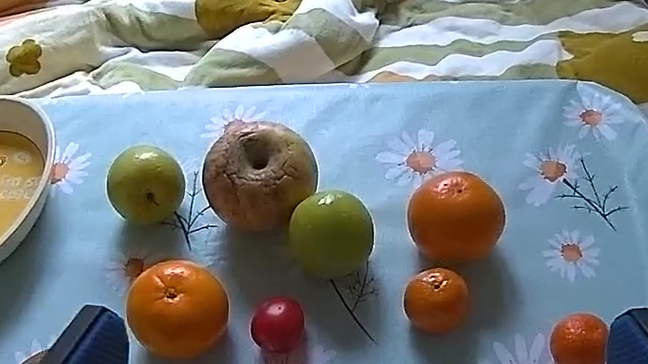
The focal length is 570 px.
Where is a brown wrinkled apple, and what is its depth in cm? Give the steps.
Location: (260, 175)
Opposite edges: (222, 221), (292, 130)
Size in pixels = sqrt((292 - 222)**2 + (221 - 130)**2) = 115 px
Actual size ~ 7.1 cm
Distance from the camera = focal length * actual size / size in pixels = 570 * 7.1 / 115 = 35.2 cm
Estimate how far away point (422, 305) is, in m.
0.307
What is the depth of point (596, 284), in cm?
33.9
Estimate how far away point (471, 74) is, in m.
0.715
